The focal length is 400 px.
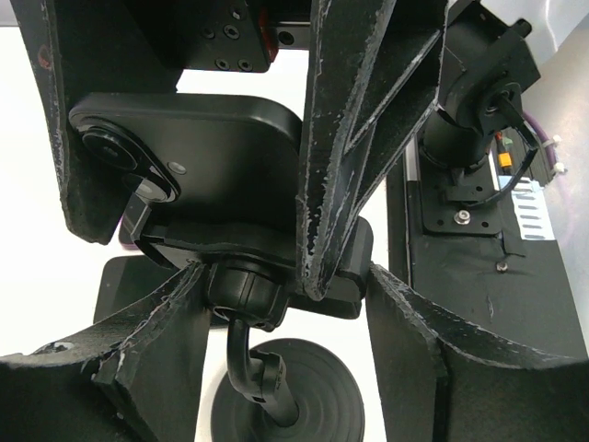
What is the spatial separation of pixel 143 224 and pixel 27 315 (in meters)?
0.295

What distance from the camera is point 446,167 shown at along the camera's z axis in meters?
0.392

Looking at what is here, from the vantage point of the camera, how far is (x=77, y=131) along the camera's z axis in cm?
11.6

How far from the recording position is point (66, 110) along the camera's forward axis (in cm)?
11.7

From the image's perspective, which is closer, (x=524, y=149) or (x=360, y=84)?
(x=360, y=84)

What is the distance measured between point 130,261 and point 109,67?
0.267m

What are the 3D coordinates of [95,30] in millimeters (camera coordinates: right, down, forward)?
(-61, -59, 122)

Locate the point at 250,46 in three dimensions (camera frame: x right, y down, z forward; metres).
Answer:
(-0.016, -0.064, 0.146)

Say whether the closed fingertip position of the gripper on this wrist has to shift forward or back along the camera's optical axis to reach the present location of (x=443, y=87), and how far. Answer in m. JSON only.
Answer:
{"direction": "forward", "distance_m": 0.173}

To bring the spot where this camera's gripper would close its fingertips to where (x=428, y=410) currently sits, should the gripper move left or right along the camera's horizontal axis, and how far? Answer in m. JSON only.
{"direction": "right", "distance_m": 0.027}

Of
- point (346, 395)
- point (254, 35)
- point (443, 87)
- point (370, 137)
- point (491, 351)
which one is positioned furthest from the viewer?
point (443, 87)

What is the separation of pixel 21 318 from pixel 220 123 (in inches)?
14.21

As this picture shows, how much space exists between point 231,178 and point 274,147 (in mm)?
21

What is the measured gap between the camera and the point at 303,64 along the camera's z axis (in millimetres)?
506

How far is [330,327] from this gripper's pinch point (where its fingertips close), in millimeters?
196

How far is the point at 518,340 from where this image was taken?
1.025 feet

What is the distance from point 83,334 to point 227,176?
0.053 metres

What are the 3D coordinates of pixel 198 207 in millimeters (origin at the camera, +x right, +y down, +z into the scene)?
(-31, -4, 131)

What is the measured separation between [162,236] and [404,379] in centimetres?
9.2

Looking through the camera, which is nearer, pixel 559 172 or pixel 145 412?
pixel 145 412

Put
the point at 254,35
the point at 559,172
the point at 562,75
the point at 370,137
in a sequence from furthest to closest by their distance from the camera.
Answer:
the point at 562,75 > the point at 559,172 > the point at 254,35 > the point at 370,137

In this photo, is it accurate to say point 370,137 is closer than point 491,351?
No

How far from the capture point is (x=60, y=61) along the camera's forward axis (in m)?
0.113

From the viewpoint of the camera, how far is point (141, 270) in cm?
36.1

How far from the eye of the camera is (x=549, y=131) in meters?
0.421

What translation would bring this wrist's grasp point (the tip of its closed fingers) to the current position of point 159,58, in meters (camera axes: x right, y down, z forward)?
(-0.050, -0.081, 0.002)

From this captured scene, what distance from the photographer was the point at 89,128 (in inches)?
4.44
